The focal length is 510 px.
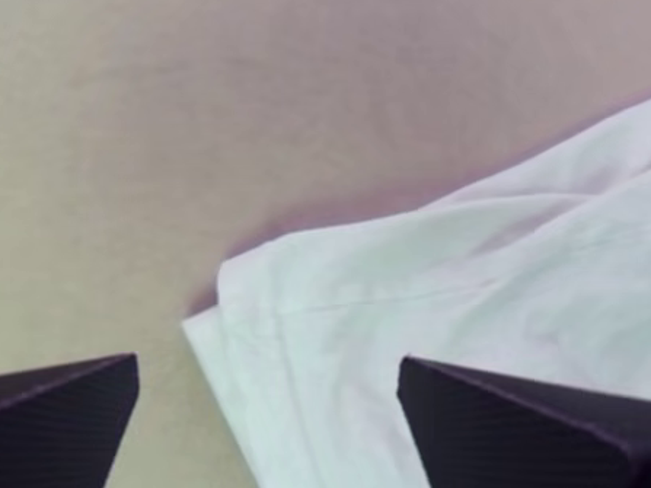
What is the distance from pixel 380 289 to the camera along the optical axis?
0.694 ft

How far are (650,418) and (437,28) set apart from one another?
24.2 centimetres

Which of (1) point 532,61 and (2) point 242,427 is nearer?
(2) point 242,427

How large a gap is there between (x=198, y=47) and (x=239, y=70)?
24 mm

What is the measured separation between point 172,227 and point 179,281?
0.023 m

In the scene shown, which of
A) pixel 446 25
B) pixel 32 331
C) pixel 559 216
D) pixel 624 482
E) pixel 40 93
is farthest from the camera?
pixel 446 25

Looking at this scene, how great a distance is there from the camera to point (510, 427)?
0.071 meters

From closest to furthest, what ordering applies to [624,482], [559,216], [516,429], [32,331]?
[624,482], [516,429], [32,331], [559,216]

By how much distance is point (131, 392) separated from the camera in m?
0.101

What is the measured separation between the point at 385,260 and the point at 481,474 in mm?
140

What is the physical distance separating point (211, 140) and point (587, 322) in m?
0.195

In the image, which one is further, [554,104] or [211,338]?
[554,104]

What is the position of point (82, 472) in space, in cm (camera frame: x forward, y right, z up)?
(7.8, -4.4, -4.3)

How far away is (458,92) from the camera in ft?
0.800

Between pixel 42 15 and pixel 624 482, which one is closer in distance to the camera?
pixel 624 482

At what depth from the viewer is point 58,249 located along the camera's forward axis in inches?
7.39

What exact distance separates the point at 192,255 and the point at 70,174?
65 millimetres

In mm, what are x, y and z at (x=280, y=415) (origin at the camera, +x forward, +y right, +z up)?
(191, -17, -68)

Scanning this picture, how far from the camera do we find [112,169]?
0.200 m

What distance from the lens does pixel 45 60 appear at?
20.3cm

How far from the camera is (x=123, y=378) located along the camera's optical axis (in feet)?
0.313

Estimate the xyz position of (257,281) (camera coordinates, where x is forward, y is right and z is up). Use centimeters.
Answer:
(19.9, -2.7, -1.5)

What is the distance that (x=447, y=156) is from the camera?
234mm
